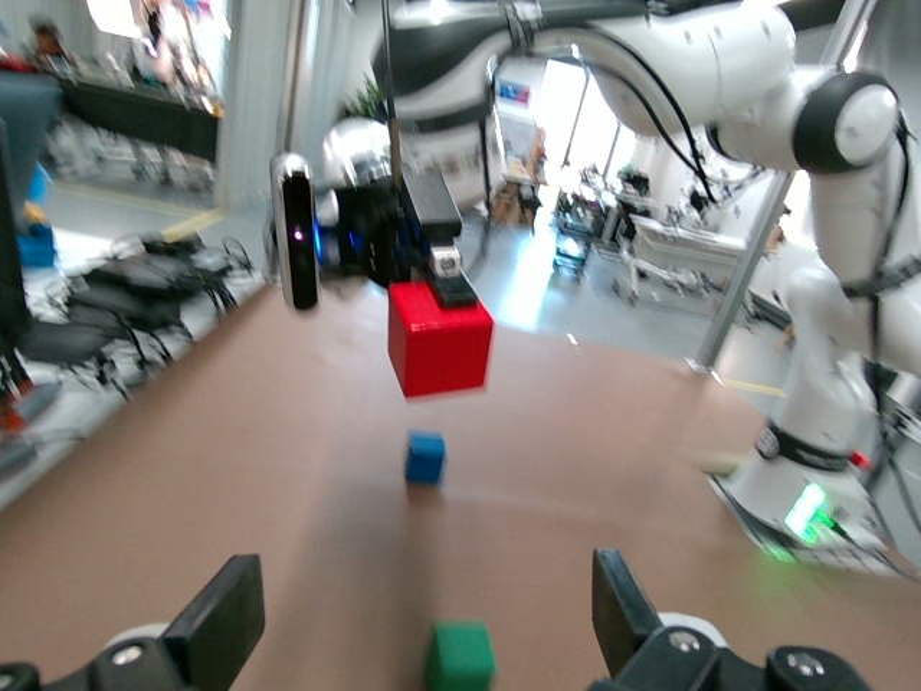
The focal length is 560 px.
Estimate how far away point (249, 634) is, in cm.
14.3
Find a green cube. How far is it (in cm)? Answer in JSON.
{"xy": [461, 655], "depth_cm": 47.9}
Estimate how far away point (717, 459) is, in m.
1.07
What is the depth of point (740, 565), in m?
0.78
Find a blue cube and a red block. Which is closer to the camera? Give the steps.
Blue cube: at (423, 457), depth ≈ 76.7 cm
Red block: at (439, 337), depth ≈ 28.9 cm
Compare the depths: 28.9 < 76.7
Answer: red block
